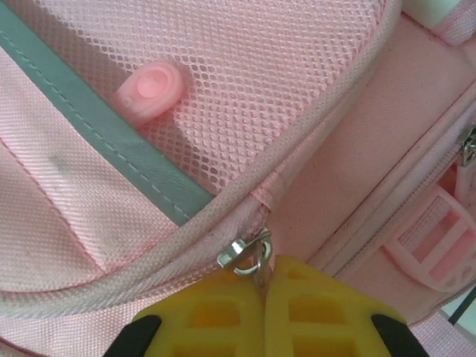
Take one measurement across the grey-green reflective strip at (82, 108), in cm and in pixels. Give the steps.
Real size ≈ 1.0 cm
Endpoints: (70, 122), (96, 94)
Size in pixels = √((96 - 70)² + (122 - 94)²) = 38 px
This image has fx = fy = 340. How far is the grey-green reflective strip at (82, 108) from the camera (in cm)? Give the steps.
Distance from the camera = focal length · real size / size in pixels = 340 · 1.0 / 38 = 8.9 cm
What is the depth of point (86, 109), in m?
0.091
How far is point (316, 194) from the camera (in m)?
0.104
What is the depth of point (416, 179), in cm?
10.4
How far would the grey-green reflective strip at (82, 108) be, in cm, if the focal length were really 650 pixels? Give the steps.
Distance from the camera = focal length · real size / size in pixels = 650 · 1.0 / 38 = 17.1 cm
